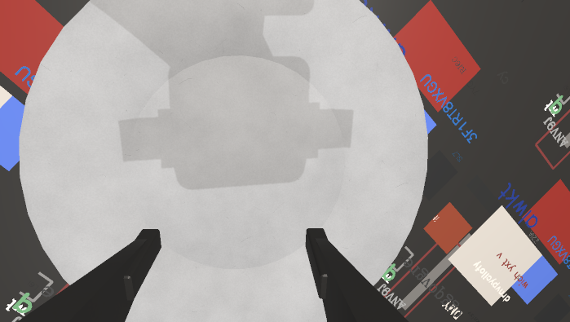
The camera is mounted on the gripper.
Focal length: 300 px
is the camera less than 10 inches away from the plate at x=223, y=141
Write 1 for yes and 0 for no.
1
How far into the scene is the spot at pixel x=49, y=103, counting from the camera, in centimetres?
14.7 centimetres
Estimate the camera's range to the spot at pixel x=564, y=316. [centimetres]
27.8 centimetres
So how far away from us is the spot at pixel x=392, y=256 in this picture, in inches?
8.2 inches
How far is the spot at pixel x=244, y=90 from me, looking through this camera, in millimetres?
179 millimetres
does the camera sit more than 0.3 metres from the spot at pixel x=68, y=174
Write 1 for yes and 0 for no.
0
